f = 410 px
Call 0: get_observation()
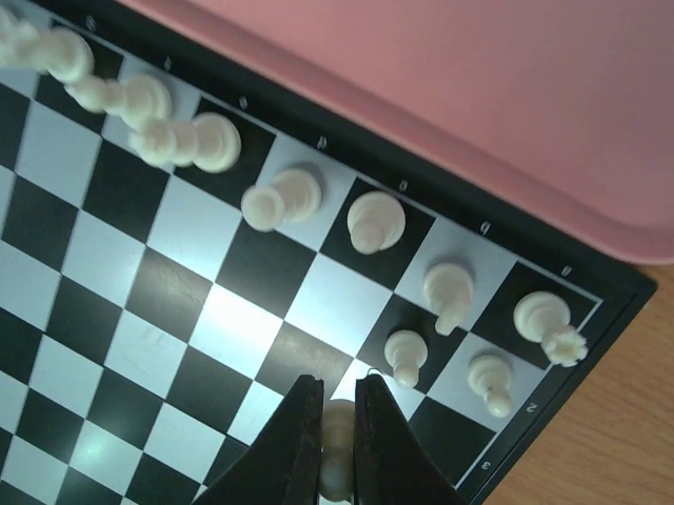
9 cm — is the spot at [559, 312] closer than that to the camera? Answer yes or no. no
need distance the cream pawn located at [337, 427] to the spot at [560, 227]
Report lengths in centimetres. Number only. 10.4
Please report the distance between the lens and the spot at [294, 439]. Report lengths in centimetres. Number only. 6.4
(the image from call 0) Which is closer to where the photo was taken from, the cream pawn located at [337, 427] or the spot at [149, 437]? cream pawn located at [337, 427]
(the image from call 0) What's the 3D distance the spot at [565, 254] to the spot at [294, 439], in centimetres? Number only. 11.7
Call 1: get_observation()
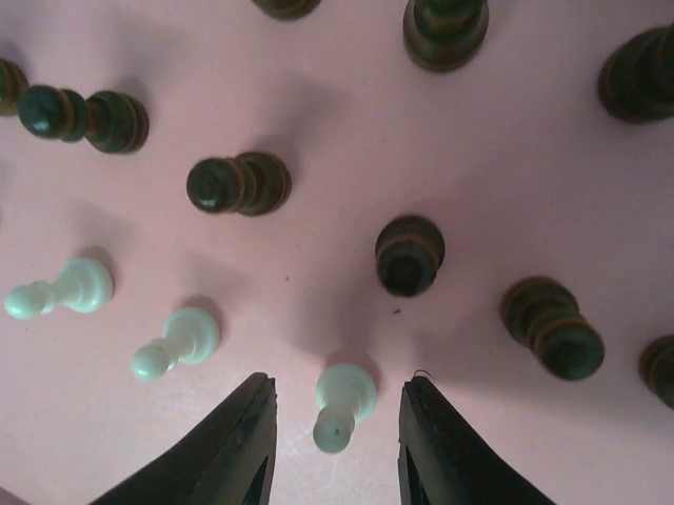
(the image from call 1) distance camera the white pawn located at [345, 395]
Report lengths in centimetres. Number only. 10.0
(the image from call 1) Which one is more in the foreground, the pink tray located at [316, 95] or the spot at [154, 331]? pink tray located at [316, 95]
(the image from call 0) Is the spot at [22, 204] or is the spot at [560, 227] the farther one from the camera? spot at [22, 204]
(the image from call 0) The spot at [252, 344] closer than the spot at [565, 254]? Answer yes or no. no
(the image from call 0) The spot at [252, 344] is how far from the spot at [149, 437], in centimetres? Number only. 7.5
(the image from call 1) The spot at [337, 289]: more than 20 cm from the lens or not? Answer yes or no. no
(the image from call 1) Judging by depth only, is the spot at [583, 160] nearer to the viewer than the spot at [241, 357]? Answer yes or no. yes
